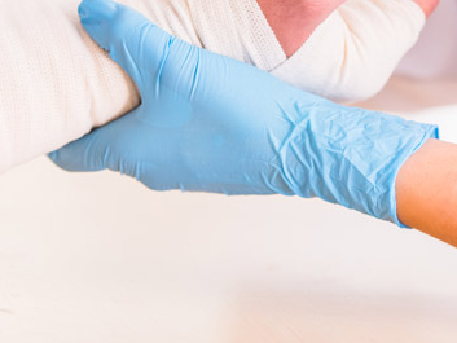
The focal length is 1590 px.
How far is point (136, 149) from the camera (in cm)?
85.6
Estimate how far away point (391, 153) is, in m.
0.82
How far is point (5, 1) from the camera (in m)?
0.88
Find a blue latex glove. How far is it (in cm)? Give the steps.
Pixel: (236, 127)
Endpoints: (80, 21), (396, 171)
Span in pixels = sqrt((396 - 80)**2 + (171 - 21)**2) = 350 px
Actual span ~ 18.5 cm
Distance from the camera = focal length * actual span / span in pixels = 1590 * 18.5 / 350 = 84.0 cm
